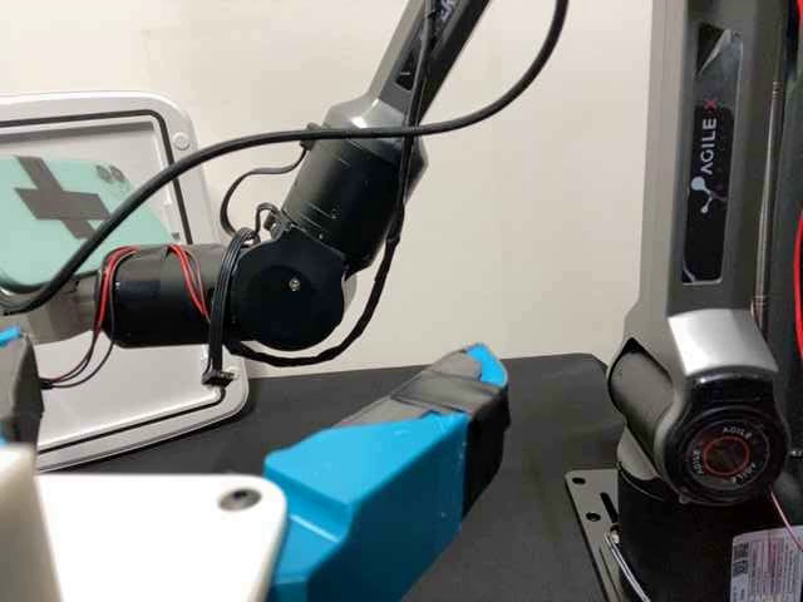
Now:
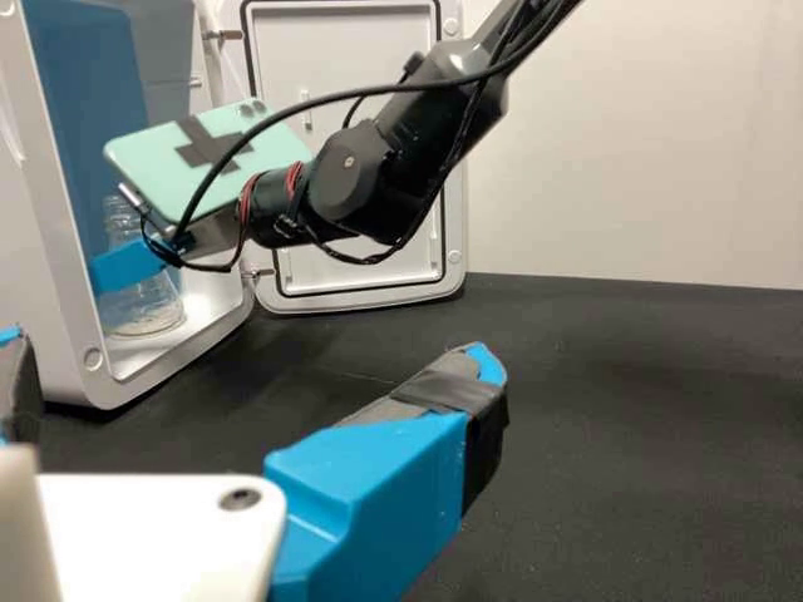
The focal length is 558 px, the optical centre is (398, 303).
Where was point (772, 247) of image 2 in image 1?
[541, 315]
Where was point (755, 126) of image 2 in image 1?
[503, 209]
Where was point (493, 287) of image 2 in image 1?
[288, 394]
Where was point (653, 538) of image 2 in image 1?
out of view
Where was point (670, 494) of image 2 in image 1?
out of view
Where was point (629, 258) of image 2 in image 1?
[420, 342]
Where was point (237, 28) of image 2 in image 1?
out of view
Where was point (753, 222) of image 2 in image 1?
[520, 295]
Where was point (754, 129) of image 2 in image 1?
[503, 212]
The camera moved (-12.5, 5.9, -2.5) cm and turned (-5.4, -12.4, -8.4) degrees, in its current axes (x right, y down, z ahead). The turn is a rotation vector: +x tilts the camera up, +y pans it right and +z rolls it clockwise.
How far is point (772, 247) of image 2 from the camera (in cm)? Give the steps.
In image 1: (541, 315)
Lens distortion: too large to triangulate
Depth: about 73.3 cm
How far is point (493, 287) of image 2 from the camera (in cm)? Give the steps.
In image 1: (288, 394)
Lens distortion: small
Corrected for the turn = (288, 394) rotated by (5.4, 12.4, 8.4) degrees = (402, 332)
Disparity in x = 402 - 493 = -91 px
Pixels from centre = 402 - 398 = 4 px
Depth = (focal length * move right - pixels from centre * move ahead) / disparity = (558 * (-12.5) - 4 * (-2.5)) / (-91) = (-6975 - (-10)) / (-91) = -6965 / (-91) = 76.5 cm
